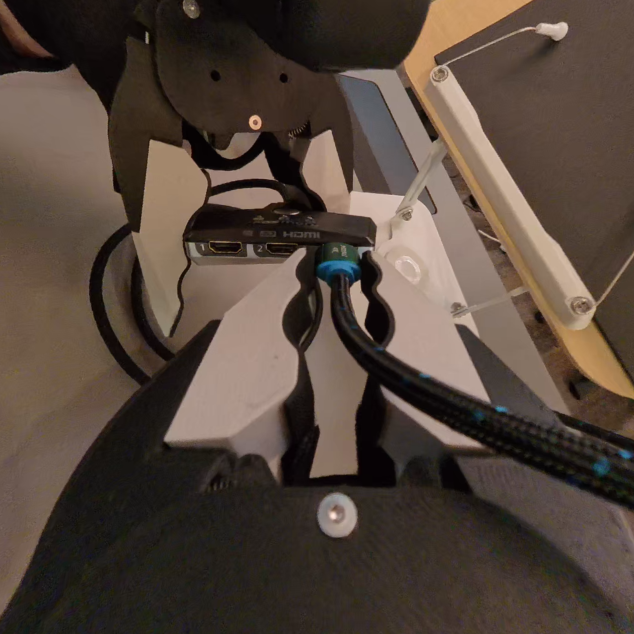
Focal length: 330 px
**Question:** Which is more close to camera, the spot at pixel (332, 476) or the spot at pixel (616, 422)?
**Answer:** The spot at pixel (332, 476).

**Question:** how far is the spot at pixel (396, 157) from the spot at pixel (3, 293) in real life
**Answer:** 18.0 inches.

**Question:** Find the distance between the spot at pixel (210, 355) and the camera.
**Answer:** 3.4 inches.

**Question:** Is it the spot at pixel (3, 293) or the spot at pixel (244, 200) that's closer to the camera?
**Answer:** The spot at pixel (3, 293).

**Question:** I'd like the distance from the camera to the spot at pixel (396, 157).
**Answer:** 18.1 inches.

**Question:** Find the depth of the spot at pixel (32, 376).
**Answer:** 9.2 inches.

